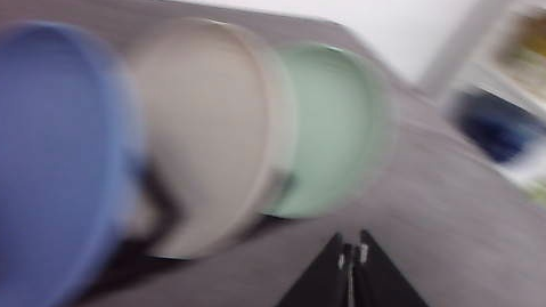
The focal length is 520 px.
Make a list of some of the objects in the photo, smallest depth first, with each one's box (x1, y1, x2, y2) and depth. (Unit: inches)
1. beige plate: [131, 18, 295, 258], 18.5 in
2. light green plate: [269, 43, 390, 218], 23.2 in

